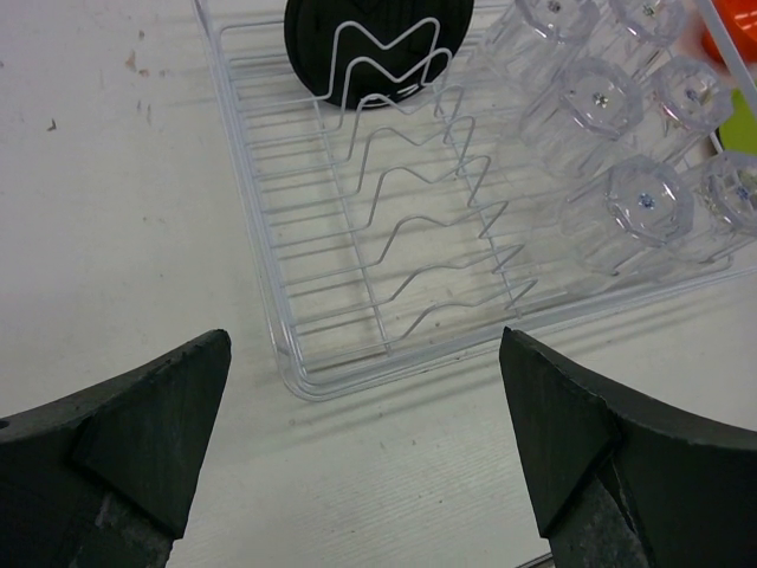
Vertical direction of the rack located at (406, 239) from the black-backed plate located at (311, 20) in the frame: down
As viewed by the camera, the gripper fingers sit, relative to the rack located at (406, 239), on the left.
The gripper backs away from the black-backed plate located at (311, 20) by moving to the right.
